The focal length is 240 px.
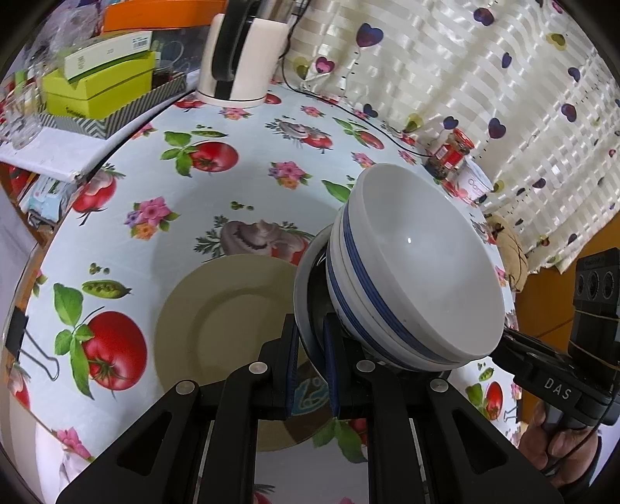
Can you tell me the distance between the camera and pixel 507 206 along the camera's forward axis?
0.660 m

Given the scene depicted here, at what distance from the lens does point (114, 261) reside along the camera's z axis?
0.546ft

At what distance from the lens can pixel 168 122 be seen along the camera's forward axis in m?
0.274

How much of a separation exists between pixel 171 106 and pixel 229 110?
10.5cm

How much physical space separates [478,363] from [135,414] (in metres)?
0.412

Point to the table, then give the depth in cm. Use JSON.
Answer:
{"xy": [240, 163], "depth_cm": 27.9}

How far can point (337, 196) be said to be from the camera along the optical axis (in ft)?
1.019

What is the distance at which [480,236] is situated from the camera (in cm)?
46.1

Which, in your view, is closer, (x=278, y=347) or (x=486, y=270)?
(x=278, y=347)

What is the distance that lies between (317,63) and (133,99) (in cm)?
43.2

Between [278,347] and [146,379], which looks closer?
[278,347]

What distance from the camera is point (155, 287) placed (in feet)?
0.571

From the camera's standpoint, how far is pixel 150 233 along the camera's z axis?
19.3 cm

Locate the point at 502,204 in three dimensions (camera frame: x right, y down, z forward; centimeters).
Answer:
(67.6, -19.4, 61.2)

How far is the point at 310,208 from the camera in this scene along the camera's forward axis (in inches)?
11.09

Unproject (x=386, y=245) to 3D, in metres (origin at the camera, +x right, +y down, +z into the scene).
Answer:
(0.049, -0.009, 0.144)

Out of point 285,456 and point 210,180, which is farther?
point 210,180

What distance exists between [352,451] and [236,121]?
45.3cm
